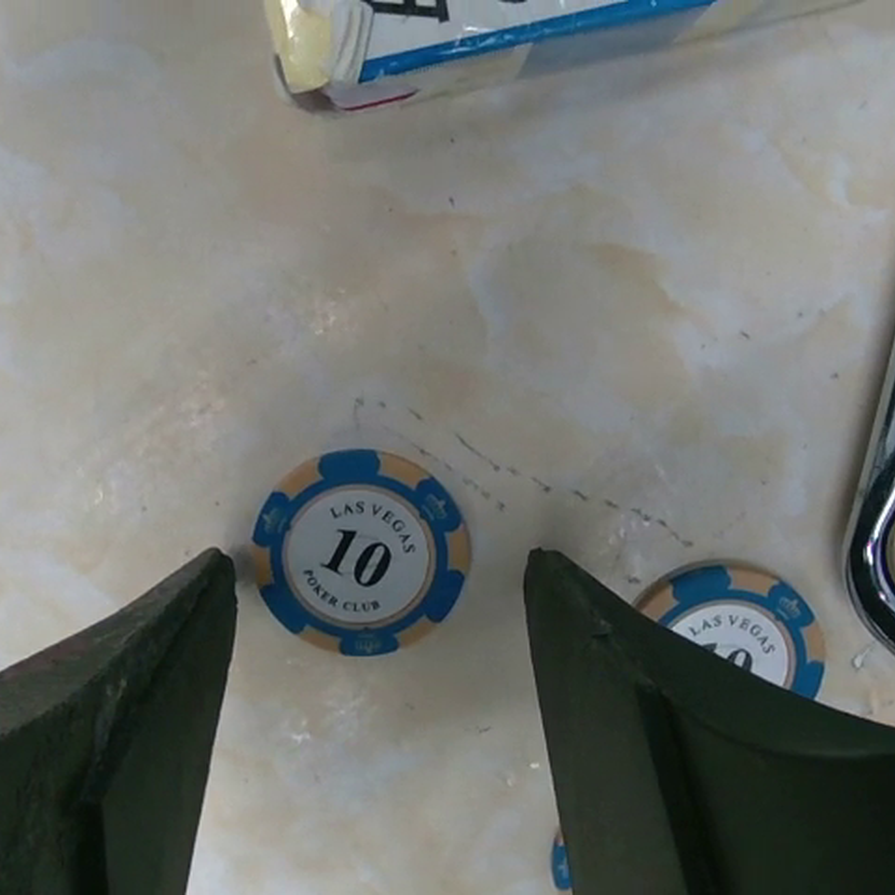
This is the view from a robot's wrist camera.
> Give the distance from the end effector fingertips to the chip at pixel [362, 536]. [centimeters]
0.7 centimeters
